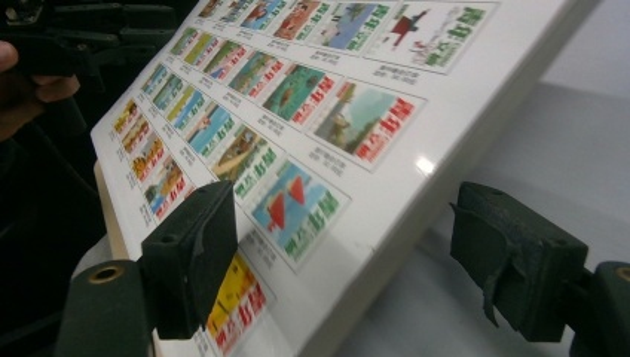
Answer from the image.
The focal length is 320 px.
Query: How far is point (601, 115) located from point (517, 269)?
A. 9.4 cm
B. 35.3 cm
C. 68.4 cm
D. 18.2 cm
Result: A
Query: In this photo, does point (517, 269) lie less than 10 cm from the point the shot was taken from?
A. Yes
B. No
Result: A
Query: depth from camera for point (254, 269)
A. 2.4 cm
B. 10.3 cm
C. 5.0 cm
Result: B
